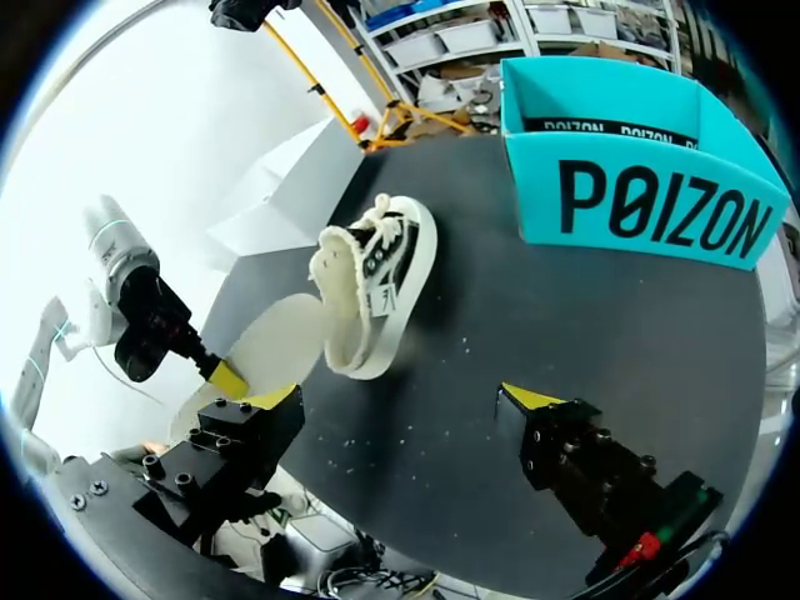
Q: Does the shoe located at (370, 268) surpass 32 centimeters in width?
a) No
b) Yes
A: a) No
